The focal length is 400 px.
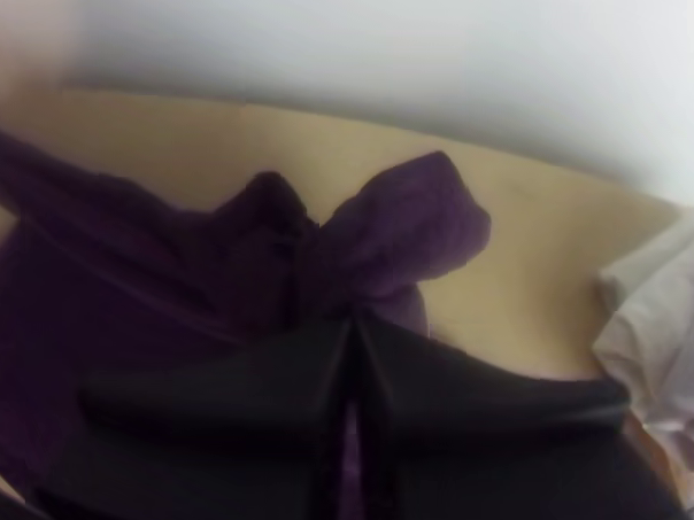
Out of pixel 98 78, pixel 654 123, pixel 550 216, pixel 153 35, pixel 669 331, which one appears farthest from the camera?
pixel 98 78

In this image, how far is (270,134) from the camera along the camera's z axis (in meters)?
0.37

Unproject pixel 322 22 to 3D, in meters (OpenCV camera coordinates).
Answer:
(-0.030, -0.269, 0.390)

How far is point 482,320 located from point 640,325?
11.5 centimetres

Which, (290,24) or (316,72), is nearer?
(290,24)

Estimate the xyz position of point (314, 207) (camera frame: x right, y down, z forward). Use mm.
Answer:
(-27, -43, 323)

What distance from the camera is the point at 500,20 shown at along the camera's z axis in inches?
12.62

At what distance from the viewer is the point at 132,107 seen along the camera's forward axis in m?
0.42

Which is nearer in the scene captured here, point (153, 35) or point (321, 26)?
point (321, 26)

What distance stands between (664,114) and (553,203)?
22.1 cm

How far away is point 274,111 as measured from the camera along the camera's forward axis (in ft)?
1.25

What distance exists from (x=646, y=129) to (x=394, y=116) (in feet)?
1.07

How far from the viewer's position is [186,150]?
369 millimetres

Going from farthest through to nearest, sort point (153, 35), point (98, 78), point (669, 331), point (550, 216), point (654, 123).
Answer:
point (98, 78) → point (153, 35) → point (654, 123) → point (550, 216) → point (669, 331)

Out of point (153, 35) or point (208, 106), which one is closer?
point (208, 106)

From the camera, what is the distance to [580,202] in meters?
0.30

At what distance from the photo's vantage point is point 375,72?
1.420 feet

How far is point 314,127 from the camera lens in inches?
14.40

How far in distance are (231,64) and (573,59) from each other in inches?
17.18

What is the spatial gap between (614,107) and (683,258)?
0.22 m

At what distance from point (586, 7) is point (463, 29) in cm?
13.5

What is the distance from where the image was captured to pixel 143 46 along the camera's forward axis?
1.605ft

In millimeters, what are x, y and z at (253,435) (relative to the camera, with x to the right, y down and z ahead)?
(-10, 19, 39)
